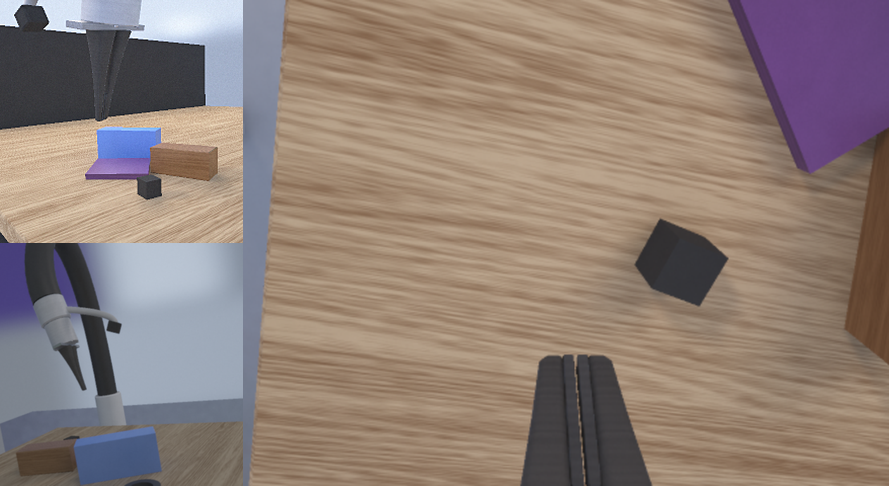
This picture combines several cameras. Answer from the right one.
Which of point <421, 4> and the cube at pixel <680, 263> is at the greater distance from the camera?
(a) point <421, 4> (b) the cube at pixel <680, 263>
(b)
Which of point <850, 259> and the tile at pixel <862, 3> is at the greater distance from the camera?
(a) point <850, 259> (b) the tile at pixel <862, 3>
(a)
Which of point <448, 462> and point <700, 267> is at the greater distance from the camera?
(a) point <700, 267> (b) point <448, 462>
(b)
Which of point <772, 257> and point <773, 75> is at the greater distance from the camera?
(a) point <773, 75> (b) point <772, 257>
(b)
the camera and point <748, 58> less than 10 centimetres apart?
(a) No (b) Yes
(a)
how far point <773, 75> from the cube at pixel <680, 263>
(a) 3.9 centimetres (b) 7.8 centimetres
(b)
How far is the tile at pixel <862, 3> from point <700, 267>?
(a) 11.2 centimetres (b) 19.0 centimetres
(a)
